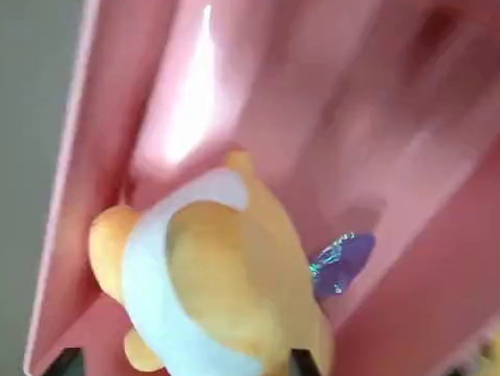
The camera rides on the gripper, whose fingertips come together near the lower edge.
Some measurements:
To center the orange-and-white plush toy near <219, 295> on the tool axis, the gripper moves 0.012 metres right and 0.021 metres up.
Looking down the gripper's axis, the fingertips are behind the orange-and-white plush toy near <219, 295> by 0.014 metres.
